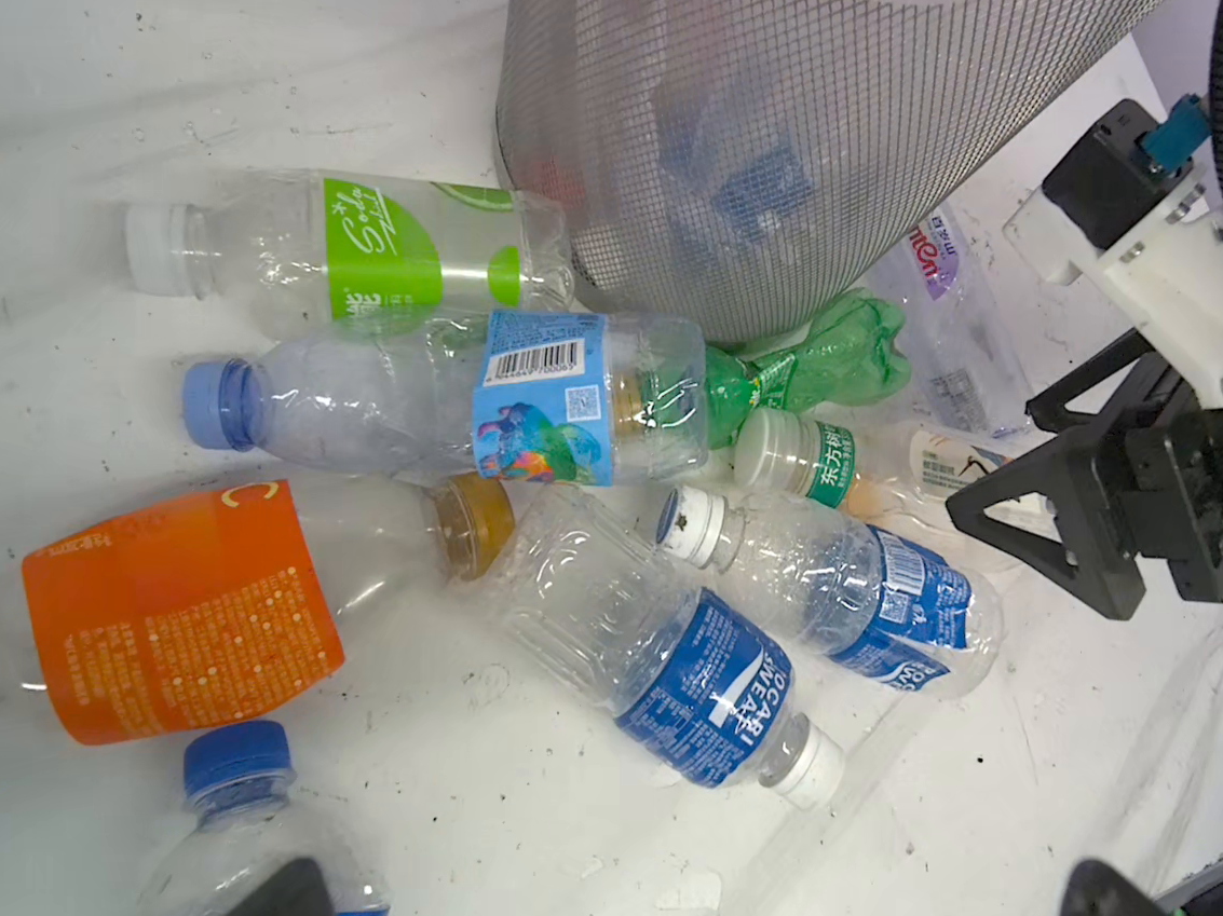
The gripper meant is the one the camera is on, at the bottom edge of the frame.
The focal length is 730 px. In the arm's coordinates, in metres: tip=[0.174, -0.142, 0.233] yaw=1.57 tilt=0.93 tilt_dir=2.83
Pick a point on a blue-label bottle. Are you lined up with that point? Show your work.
Blue-label bottle: at (249, 838)
Where the gripper would land if it went straight down: (477, 856)
Offset right in the picture ≈ -0.077 m
Offset up in the picture ≈ 0.007 m
Picture right, in the arm's axes = (cos(yaw), sin(yaw)) = (cos(1.57), sin(1.57)) = (0.001, 1.000)
Picture up, in the arm's axes = (-sin(yaw), cos(yaw)) = (-1.000, 0.001)
Move = offset right × picture right + offset up × picture up = -0.077 × (0.001, 1.000) + 0.007 × (-1.000, 0.001) = (-0.007, -0.077) m
Target = tip + move = (0.174, -0.142) + (-0.007, -0.077) = (0.167, -0.219) m
Distance to move = √((-0.007)² + (-0.077)²) = 0.077 m
Lined up (within 0.02 m)? 0.077 ≥ 0.02, so no
